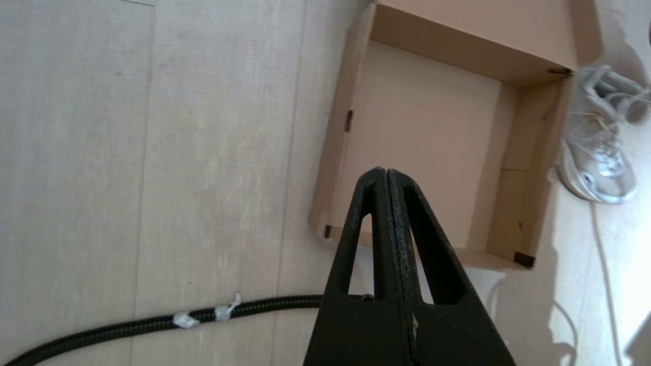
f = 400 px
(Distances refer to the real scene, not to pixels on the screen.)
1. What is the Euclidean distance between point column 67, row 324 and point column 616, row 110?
~881 mm.
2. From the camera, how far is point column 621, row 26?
~745 mm.
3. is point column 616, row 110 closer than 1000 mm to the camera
Yes.
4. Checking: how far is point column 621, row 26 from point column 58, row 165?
~981 mm.
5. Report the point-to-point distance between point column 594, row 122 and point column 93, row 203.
~761 mm.
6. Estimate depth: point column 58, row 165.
~552 mm.
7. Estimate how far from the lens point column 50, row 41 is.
~540 mm.
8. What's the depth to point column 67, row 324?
~565 mm.
